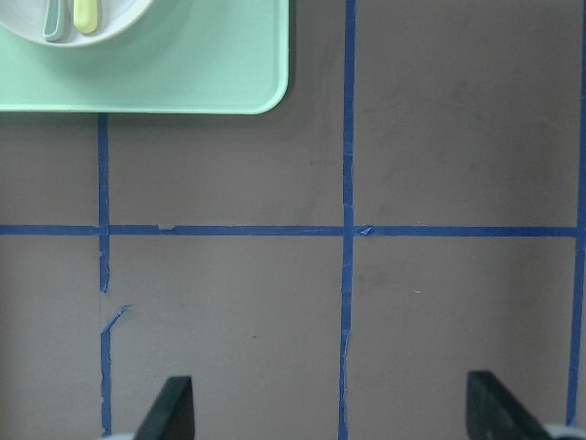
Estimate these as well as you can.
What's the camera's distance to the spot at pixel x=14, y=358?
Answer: Around 44.9 cm.
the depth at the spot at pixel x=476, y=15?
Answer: That's 43.4 cm.
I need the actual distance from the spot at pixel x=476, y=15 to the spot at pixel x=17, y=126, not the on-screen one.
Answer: Just about 45.6 cm.
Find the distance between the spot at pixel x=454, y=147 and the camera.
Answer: Depth: 44.2 cm.
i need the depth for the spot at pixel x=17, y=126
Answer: Around 43.5 cm.
